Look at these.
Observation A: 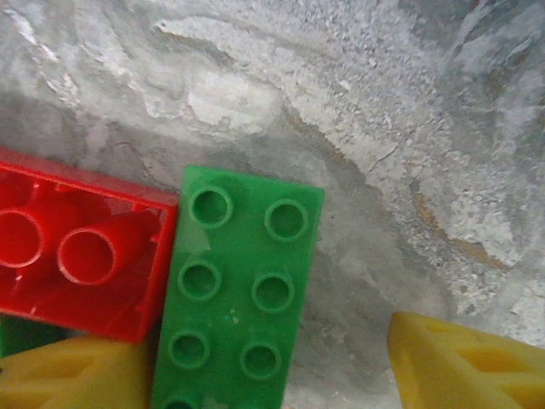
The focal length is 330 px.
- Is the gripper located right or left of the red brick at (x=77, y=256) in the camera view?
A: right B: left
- A
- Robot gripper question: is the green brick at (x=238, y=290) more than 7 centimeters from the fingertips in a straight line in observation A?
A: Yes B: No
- B
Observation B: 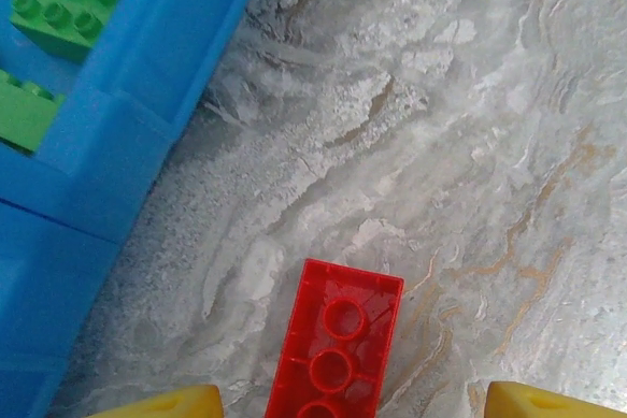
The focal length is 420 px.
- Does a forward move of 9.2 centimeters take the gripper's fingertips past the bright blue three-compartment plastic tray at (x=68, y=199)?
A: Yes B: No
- A
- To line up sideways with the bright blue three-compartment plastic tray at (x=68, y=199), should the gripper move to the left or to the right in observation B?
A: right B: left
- B
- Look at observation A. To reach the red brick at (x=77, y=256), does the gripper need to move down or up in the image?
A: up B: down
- A
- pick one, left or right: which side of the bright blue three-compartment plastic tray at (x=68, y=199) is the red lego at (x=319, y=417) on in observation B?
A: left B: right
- B
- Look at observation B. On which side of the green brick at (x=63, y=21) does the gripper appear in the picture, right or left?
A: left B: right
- B
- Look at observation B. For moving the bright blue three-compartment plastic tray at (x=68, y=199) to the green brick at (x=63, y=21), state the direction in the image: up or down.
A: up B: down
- A
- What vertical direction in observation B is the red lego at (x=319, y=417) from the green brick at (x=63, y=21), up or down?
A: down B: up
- A
